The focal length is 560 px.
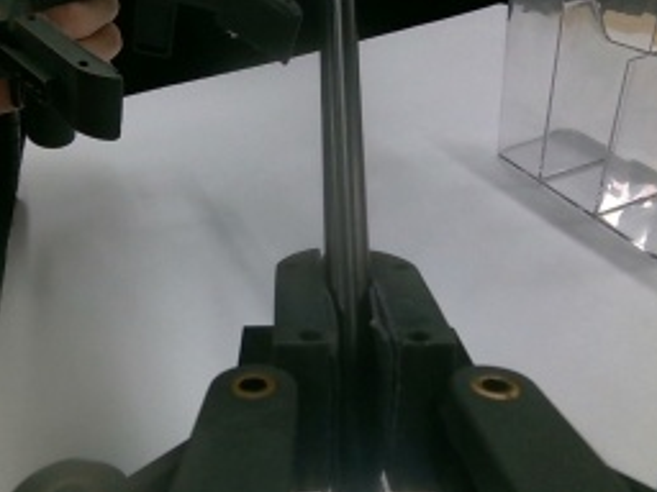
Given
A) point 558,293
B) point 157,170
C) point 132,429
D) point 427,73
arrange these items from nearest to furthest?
point 132,429, point 558,293, point 157,170, point 427,73

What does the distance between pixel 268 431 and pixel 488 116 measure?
0.37 meters

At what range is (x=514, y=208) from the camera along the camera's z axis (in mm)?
301

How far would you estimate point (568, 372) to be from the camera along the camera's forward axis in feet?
0.69

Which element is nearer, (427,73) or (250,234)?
(250,234)

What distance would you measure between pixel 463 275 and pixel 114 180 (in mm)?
249

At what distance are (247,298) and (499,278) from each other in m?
0.12

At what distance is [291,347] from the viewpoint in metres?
0.07

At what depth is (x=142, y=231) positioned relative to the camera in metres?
0.32

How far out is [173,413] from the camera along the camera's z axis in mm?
213

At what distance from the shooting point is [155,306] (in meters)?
0.27

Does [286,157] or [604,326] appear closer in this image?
[604,326]

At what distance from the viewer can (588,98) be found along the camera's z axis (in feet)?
0.87

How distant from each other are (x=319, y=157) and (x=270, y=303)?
14.1cm

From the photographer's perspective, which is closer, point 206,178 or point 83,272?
point 83,272

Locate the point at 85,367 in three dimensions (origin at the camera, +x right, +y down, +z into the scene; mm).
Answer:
(-107, 54, 237)

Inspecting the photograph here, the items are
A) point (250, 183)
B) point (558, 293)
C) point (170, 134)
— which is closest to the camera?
point (558, 293)

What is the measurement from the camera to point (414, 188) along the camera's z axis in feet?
1.08

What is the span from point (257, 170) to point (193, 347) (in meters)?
0.16

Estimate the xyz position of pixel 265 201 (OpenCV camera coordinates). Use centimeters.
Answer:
(-3.8, -2.7, 33.4)

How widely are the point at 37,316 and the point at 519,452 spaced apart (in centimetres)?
26.9

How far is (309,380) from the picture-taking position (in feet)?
0.25

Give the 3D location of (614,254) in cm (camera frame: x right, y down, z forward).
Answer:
(13.1, 0.4, 26.4)
